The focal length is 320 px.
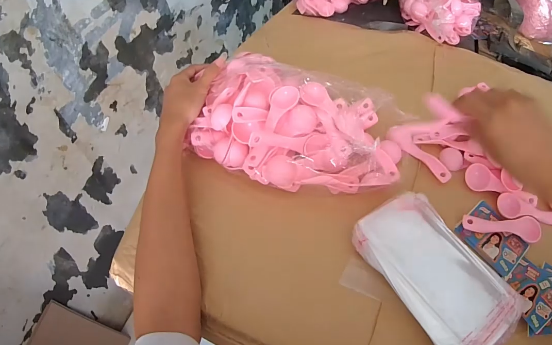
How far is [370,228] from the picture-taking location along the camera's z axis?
32.0 cm

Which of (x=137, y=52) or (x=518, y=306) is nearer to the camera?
(x=518, y=306)

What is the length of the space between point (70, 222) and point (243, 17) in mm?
1015

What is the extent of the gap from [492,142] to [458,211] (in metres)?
0.130

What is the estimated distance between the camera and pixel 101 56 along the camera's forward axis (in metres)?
0.737

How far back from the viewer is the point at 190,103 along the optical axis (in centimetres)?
41.8

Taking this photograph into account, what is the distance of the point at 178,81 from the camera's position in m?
0.433

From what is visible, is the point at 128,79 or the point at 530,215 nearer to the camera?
the point at 530,215

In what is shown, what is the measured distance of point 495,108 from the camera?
0.772 ft

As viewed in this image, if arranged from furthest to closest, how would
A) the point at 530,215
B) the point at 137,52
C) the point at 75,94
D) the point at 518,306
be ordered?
1. the point at 137,52
2. the point at 75,94
3. the point at 530,215
4. the point at 518,306

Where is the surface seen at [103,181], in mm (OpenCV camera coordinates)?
(-541, 30, 885)

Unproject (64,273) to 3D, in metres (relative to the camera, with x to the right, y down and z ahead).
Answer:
(-0.675, 0.317, 0.802)

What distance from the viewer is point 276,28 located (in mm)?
591

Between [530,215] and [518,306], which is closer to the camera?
[518,306]

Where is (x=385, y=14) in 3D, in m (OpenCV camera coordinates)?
(0.225, -0.336, 0.584)

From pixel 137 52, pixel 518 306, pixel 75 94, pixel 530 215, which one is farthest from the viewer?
pixel 137 52

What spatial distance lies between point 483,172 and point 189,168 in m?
0.404

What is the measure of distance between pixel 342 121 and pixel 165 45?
2.514ft

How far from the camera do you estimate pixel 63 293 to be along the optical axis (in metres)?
0.800

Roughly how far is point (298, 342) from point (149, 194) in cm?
22.9

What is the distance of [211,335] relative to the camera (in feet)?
1.044

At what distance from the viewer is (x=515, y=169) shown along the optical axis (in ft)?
0.722

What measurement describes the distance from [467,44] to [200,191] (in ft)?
1.897
